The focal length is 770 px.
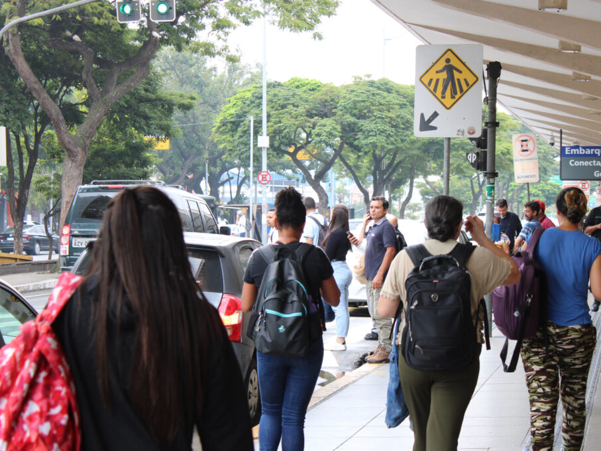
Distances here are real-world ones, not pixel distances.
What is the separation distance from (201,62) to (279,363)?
64.2 meters

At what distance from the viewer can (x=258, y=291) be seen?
4.49 metres

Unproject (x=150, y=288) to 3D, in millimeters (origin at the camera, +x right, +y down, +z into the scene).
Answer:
(-370, 155, 1900)

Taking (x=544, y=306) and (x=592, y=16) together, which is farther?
(x=592, y=16)

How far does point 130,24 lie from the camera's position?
25615mm

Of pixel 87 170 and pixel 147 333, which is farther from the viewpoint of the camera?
pixel 87 170

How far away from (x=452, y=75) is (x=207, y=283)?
10.4 feet

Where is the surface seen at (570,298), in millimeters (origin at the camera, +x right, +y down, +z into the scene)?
(1660, 446, 4676)

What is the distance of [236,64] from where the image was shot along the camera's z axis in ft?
233

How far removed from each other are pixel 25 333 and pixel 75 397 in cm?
20

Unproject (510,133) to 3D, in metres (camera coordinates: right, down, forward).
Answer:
(17.26, -7.54, 62.65)

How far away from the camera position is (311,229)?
35.2 ft

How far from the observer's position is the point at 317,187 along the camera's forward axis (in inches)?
1755

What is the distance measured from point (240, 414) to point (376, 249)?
707 centimetres

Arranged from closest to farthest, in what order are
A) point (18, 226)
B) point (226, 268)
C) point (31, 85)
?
point (226, 268), point (31, 85), point (18, 226)

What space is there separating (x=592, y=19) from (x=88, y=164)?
71.4 ft

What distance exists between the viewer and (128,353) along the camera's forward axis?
189cm

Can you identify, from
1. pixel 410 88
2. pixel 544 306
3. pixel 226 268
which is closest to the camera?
pixel 544 306

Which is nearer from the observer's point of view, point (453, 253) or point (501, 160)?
point (453, 253)

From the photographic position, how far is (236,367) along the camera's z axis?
6.75 ft

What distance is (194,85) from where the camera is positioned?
217ft

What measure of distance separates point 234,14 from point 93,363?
2421 centimetres

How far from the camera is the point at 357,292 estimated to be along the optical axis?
14070 mm
